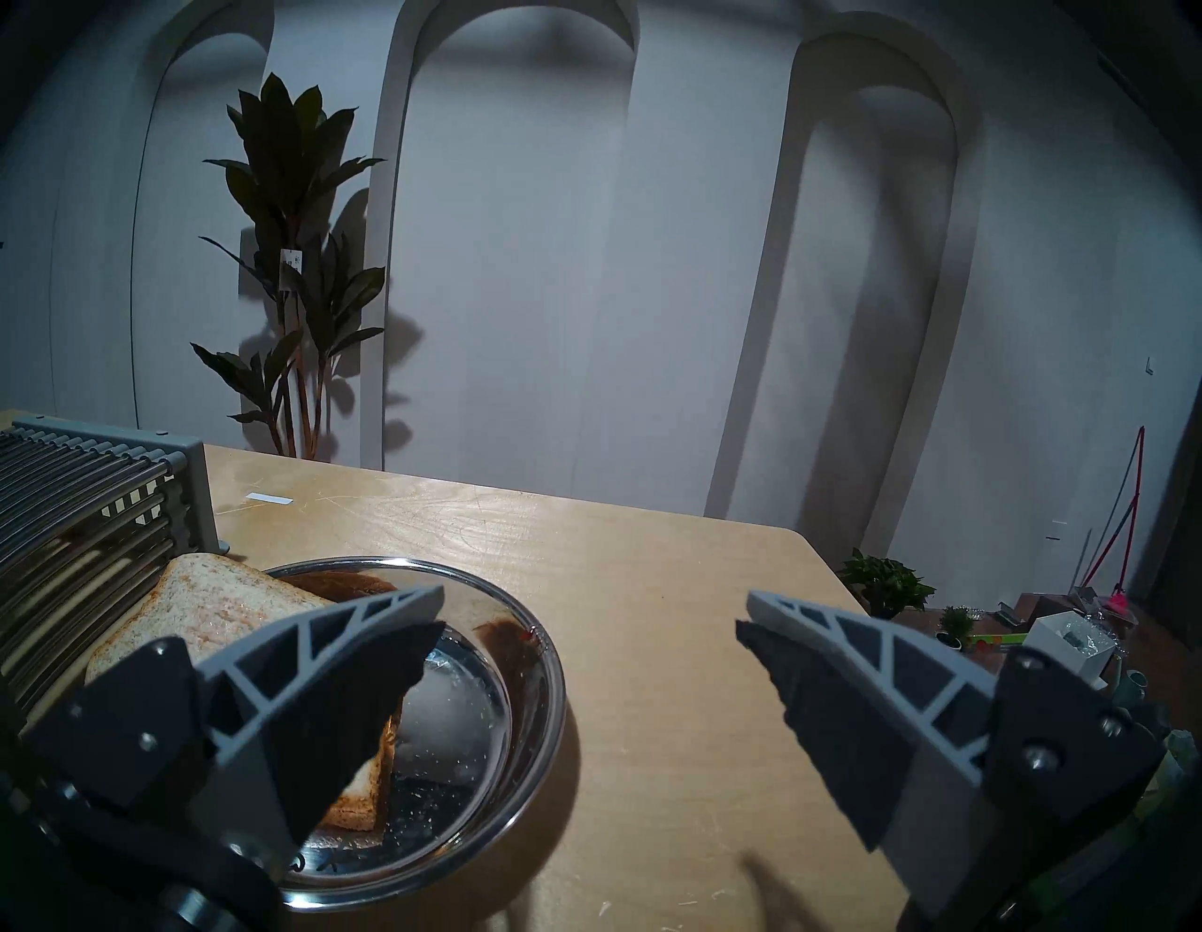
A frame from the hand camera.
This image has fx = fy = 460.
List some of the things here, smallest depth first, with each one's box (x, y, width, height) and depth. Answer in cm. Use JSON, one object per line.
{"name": "bread slice", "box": [85, 553, 312, 277], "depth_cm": 19.2}
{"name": "round metal bowl", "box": [268, 557, 298, 355], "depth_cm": 20.9}
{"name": "tall green potted plant", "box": [192, 73, 193, 385], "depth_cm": 113.2}
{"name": "tall green potted plant", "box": [837, 548, 99, 71], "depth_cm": 149.5}

